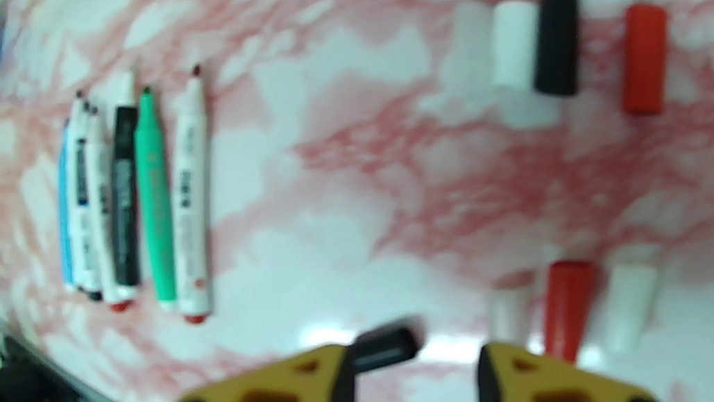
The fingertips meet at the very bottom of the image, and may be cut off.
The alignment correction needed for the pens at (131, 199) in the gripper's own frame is 165 millimeters to the left and 49 millimeters down.
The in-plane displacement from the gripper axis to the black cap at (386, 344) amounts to 14 millimeters to the left and 63 millimeters down.
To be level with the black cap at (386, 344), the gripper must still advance 55 millimeters.
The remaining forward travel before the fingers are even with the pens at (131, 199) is 126 millimeters.
